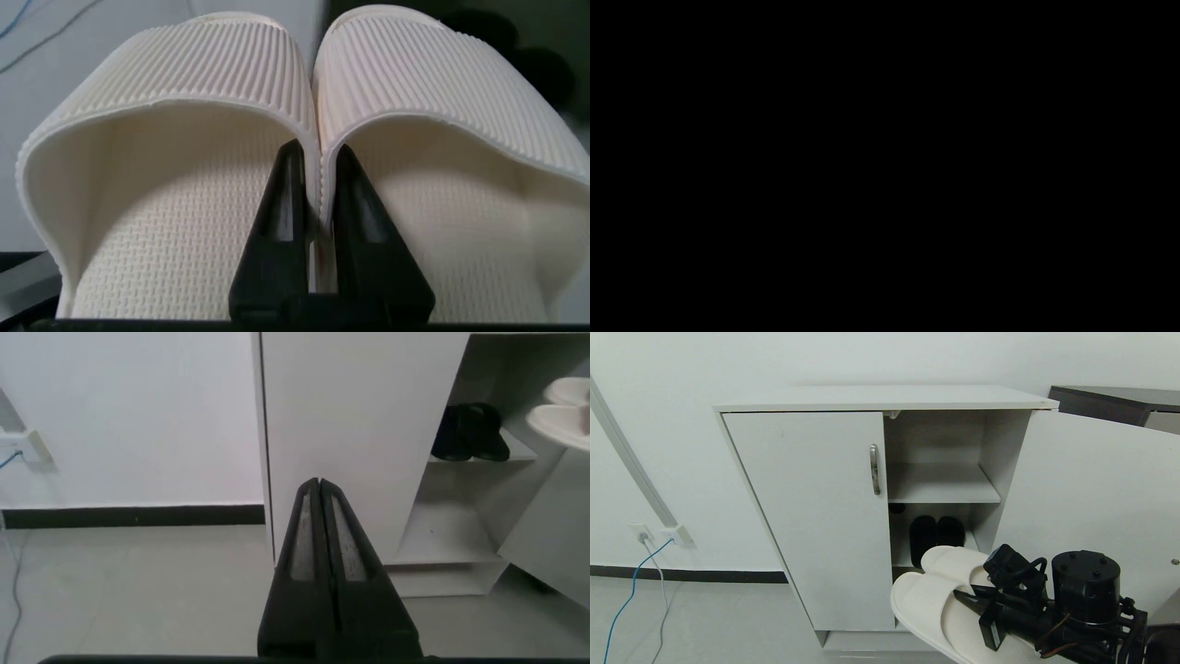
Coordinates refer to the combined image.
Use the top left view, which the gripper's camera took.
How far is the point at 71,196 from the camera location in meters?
0.155

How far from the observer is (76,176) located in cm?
15.2

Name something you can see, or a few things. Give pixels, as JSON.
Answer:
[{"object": "white slippers", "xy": [184, 138]}]

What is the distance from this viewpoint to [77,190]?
0.157m

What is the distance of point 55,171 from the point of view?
0.465ft

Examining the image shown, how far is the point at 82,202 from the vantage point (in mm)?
156

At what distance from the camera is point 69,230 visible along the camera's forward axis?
0.143 metres
